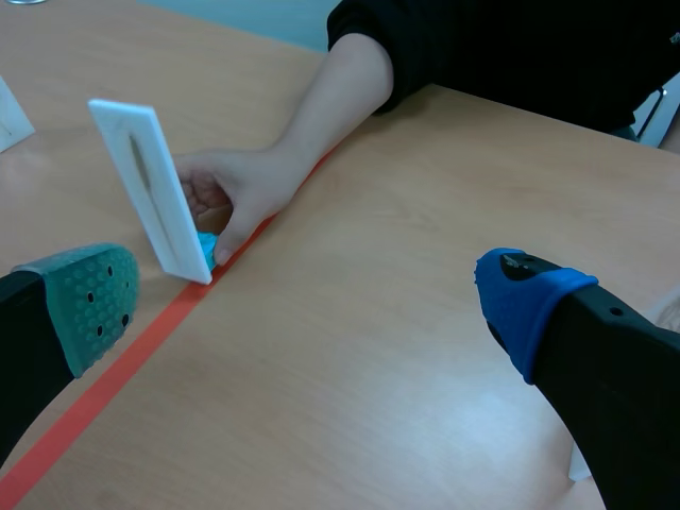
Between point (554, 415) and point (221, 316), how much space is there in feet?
0.901

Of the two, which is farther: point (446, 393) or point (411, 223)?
point (411, 223)

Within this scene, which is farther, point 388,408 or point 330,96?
point 330,96

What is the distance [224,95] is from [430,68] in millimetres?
280

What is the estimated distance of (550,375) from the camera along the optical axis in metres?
0.089

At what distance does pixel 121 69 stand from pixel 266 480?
60.1cm

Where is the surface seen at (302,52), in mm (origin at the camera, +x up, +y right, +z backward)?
(324, -72, -667)

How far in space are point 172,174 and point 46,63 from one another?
0.507m

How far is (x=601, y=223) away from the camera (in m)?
0.453

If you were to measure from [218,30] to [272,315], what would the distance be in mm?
580

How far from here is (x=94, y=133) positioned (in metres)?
0.499

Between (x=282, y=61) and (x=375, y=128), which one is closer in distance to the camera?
(x=375, y=128)

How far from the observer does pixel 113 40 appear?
65.7 cm

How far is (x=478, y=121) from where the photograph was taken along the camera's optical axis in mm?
569

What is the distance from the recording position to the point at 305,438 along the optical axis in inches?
11.47

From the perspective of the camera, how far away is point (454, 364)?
33.5cm

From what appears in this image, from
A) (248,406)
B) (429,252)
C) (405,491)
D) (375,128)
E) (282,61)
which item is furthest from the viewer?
(282,61)

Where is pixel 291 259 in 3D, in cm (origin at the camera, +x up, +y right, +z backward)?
(-0.6, -5.2, -39.3)

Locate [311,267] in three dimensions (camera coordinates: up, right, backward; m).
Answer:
(-0.013, -0.032, -0.389)

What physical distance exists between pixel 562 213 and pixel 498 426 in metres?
0.266

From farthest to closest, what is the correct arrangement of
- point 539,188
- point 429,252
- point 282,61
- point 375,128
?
1. point 282,61
2. point 375,128
3. point 539,188
4. point 429,252

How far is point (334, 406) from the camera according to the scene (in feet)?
1.008

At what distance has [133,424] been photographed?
0.948ft
